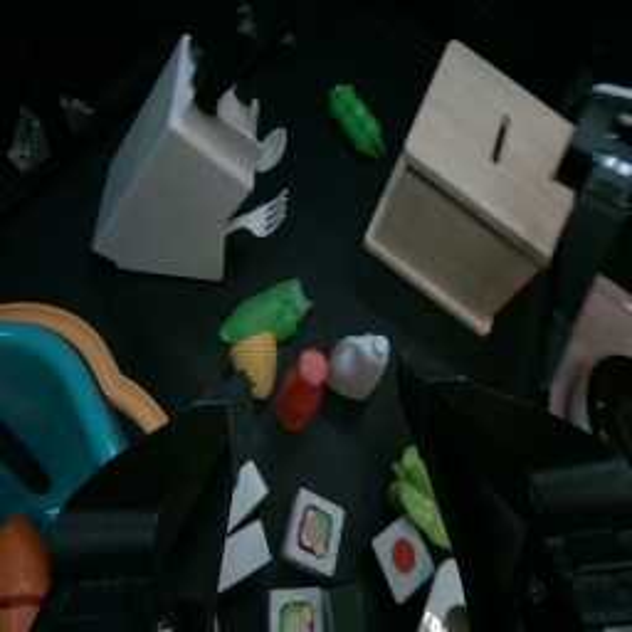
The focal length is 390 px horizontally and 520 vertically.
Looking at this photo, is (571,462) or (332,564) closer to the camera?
(571,462)

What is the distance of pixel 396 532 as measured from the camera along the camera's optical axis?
293mm

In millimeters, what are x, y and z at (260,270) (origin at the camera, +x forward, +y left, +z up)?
(370, 47, 35)

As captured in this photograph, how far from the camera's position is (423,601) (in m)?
0.292

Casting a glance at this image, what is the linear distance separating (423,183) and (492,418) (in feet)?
0.868

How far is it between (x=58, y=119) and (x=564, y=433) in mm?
403

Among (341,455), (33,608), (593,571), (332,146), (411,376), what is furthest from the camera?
(332,146)

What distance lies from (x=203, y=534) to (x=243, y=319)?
0.232 meters

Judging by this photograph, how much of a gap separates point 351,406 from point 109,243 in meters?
0.227

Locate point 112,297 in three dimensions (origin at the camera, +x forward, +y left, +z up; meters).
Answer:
(0.327, 0.169, 0.014)

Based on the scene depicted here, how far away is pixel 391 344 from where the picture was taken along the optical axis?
374mm

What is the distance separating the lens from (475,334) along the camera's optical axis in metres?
0.401

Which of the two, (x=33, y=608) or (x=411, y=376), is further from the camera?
(x=33, y=608)

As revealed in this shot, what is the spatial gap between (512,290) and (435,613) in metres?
0.220

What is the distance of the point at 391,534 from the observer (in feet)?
0.956

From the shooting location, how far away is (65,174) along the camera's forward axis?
358 millimetres

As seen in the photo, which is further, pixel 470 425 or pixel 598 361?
pixel 598 361

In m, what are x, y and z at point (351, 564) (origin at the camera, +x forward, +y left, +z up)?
(0.296, -0.033, -0.142)

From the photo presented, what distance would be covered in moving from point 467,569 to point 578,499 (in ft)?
0.130

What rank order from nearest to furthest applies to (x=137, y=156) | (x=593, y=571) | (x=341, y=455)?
(x=593, y=571), (x=137, y=156), (x=341, y=455)

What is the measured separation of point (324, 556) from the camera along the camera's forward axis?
274mm

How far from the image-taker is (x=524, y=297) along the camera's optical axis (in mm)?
433

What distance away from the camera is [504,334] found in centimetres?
40.9
